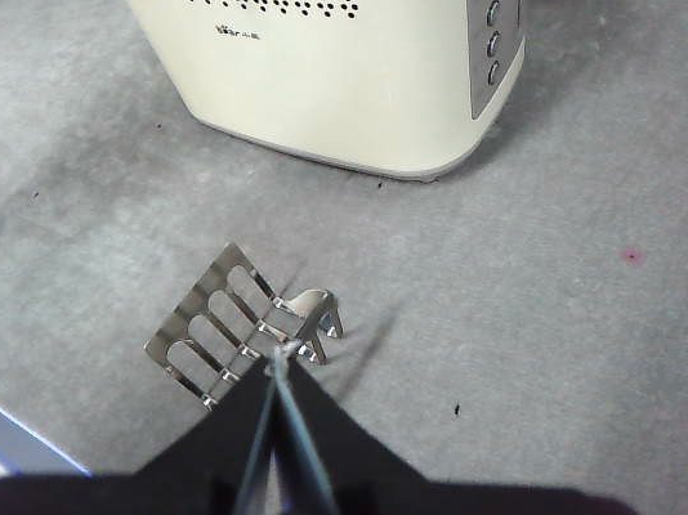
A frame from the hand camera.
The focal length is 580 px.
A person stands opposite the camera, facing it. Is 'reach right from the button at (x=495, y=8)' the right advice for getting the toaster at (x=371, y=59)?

yes

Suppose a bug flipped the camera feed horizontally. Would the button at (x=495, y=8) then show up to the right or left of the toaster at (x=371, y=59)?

left

